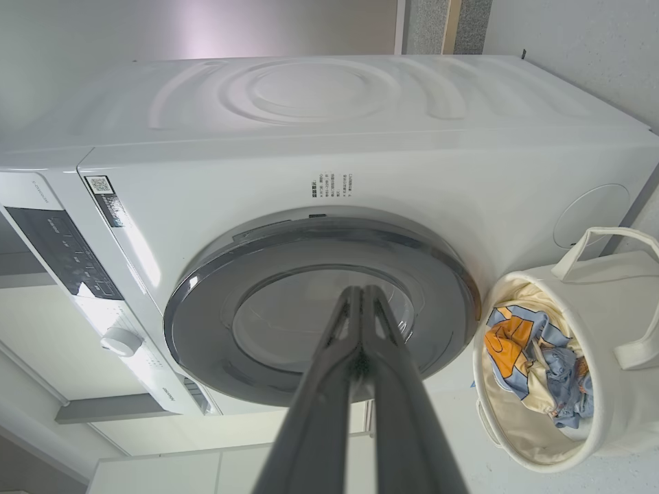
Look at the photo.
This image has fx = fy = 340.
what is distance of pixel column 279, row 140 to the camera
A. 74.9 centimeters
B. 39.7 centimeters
B.

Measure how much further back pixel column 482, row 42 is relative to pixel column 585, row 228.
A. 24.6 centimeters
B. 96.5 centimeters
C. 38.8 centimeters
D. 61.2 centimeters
C.

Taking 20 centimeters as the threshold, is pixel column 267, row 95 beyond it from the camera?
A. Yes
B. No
A.

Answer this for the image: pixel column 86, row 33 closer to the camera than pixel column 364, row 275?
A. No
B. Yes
A.

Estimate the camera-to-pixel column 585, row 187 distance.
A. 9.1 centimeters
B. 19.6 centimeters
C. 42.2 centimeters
C.

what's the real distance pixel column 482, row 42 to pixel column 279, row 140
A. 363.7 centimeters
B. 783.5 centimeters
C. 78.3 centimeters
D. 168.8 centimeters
C.

